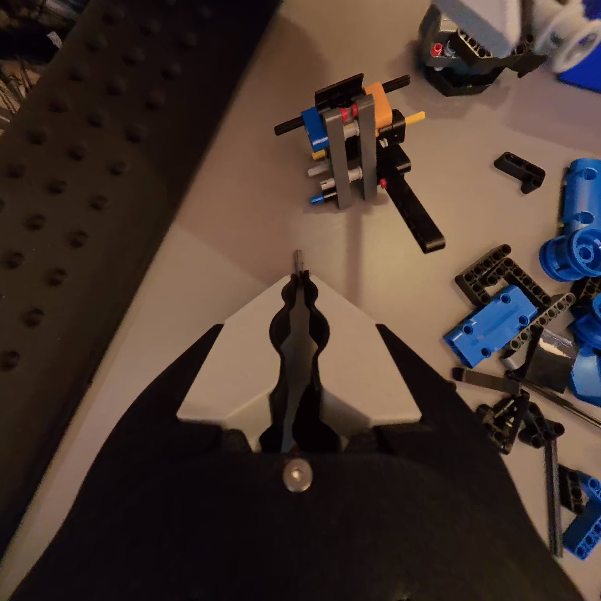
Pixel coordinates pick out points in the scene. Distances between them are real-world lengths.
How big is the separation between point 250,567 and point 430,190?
200 mm

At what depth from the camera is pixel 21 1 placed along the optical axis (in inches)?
7.75

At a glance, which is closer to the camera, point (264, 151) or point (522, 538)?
point (522, 538)

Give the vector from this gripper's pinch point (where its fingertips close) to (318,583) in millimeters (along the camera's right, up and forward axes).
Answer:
(2, -57, -115)

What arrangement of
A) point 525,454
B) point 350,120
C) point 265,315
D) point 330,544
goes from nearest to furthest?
point 330,544
point 265,315
point 350,120
point 525,454

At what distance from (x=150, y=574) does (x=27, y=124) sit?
8.30 inches

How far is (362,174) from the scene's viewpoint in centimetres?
14.3

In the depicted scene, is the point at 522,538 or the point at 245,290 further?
the point at 245,290

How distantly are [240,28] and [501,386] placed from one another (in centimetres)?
27.2

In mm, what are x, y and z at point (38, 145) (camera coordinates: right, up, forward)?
(-141, 84, 136)

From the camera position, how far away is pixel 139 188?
13.8 centimetres

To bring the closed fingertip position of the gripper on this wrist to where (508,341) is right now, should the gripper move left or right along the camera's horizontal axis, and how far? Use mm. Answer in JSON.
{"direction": "right", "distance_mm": 124}

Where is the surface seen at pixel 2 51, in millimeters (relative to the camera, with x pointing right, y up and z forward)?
(-274, 229, 232)

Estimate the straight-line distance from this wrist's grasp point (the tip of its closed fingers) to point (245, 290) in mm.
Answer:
35

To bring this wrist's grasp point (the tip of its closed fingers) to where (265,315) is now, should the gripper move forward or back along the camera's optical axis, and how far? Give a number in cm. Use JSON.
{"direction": "back", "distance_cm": 5.4}

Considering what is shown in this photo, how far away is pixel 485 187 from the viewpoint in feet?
0.569

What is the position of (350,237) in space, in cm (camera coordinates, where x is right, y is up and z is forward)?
(3.2, 4.1, 16.2)

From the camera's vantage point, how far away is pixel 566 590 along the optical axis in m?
0.040

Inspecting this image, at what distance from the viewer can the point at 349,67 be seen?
7.06 inches

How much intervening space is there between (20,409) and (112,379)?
35 millimetres

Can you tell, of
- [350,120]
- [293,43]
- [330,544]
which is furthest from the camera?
[293,43]

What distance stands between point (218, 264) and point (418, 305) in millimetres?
127

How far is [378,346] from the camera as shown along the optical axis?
0.085 meters

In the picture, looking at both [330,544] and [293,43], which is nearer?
[330,544]

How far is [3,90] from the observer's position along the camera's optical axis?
216 mm

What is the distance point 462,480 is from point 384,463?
1.7 centimetres

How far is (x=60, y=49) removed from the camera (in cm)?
14.5
